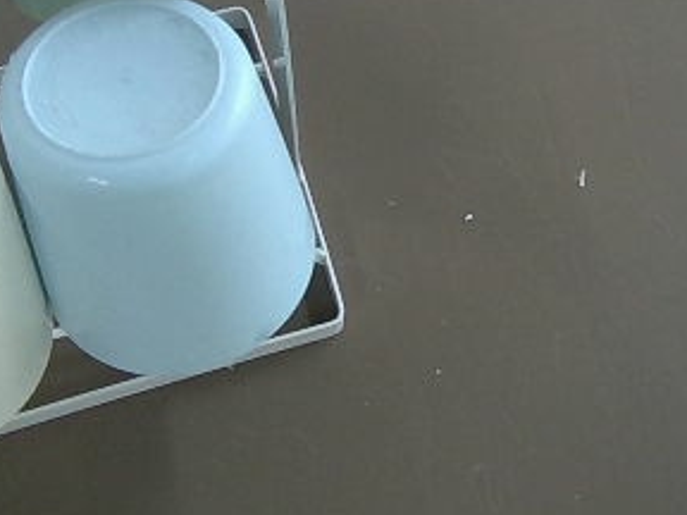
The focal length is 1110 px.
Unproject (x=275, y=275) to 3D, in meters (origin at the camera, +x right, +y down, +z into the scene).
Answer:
(-0.018, 0.005, 0.296)

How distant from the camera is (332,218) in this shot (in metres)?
0.413

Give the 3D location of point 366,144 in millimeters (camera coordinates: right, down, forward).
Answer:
(9, -43, 422)

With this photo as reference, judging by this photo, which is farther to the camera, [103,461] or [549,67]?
[549,67]

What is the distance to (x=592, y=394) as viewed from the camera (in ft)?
1.289

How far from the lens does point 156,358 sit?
0.985 feet

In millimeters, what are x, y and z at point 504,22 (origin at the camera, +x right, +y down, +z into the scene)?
(65, -95, 440)

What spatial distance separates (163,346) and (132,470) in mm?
103

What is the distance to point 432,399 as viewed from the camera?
392mm

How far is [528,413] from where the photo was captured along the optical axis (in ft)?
1.281

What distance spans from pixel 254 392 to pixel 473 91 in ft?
0.470

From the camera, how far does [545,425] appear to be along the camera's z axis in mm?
389

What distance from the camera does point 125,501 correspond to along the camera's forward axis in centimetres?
38.0

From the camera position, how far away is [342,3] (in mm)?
441

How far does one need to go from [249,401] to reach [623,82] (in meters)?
0.191

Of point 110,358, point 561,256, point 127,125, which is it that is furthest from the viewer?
point 561,256

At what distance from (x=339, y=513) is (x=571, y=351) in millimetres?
100

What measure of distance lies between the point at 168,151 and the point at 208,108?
0.044 ft

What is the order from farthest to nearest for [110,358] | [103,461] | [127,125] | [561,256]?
[561,256] > [103,461] > [110,358] > [127,125]

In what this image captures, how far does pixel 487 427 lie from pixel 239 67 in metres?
0.184

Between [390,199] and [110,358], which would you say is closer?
[110,358]

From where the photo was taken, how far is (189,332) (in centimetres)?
29.1
